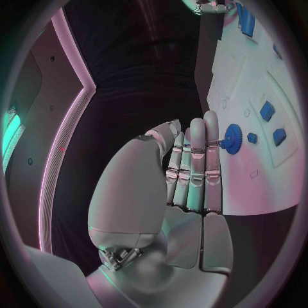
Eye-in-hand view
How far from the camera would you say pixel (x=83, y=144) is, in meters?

About 0.830 m.

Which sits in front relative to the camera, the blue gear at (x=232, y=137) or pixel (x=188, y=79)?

The blue gear at (x=232, y=137).

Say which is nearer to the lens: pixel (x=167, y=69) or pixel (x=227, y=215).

Pixel (x=227, y=215).

